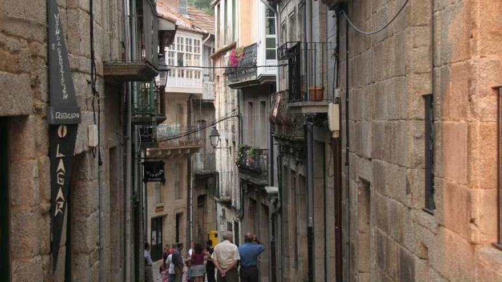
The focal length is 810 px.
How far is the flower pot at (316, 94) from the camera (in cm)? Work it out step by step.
Edge pixels: (316, 86), (316, 101)
Physical size ≈ 25.6 cm
Size in the image = 101 - 86 = 15 px
Distance = focal length * physical size / size in the image = 810 * 25.6 / 15 = 1382.4 cm
